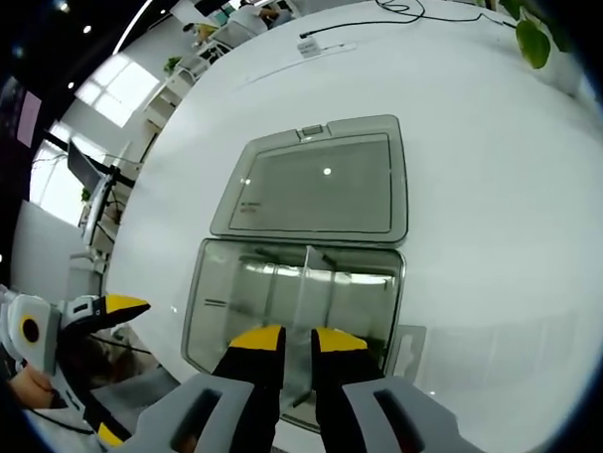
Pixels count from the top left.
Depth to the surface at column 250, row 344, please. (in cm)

8.3 cm, roughly.

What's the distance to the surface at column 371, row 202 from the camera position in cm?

The camera is 14.0 cm from the surface at column 371, row 202.

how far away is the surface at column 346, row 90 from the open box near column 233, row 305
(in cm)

It comes to 29.4 cm.

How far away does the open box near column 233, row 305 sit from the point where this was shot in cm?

19.1 cm from the camera.

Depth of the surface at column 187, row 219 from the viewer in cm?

I'd estimate 28.9 cm.

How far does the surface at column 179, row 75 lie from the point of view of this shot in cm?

It's 237.9 cm away.

